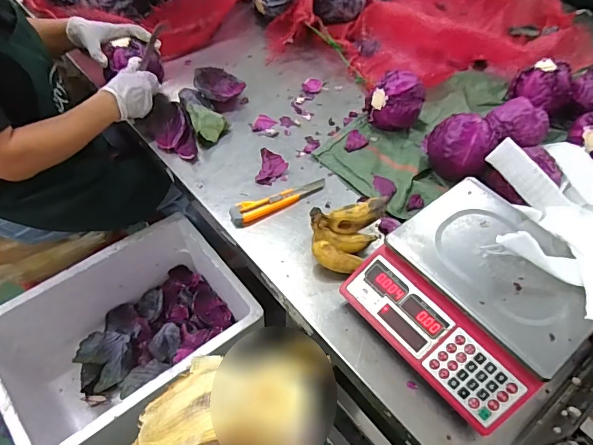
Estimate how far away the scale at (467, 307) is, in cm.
64.8
